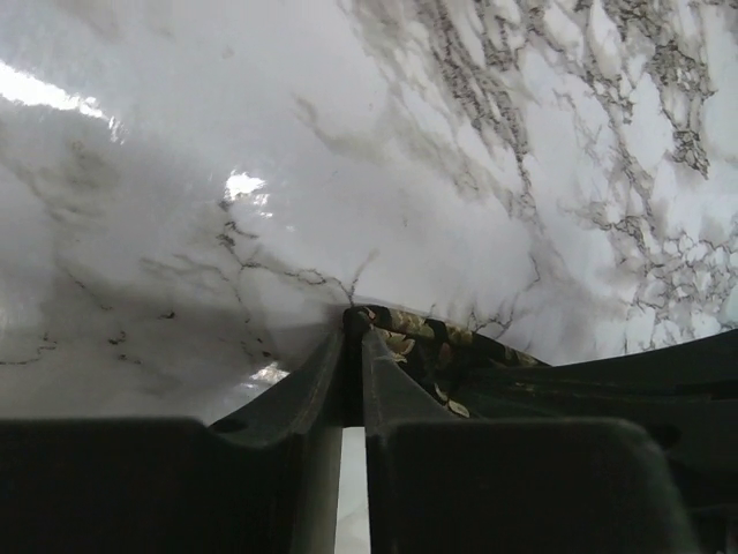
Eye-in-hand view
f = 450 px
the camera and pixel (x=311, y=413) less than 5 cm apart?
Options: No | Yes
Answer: No
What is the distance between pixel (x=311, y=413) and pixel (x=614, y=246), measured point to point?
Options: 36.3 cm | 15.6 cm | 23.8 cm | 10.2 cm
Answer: 23.8 cm
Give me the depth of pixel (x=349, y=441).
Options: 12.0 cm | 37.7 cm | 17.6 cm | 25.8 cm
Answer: 17.6 cm
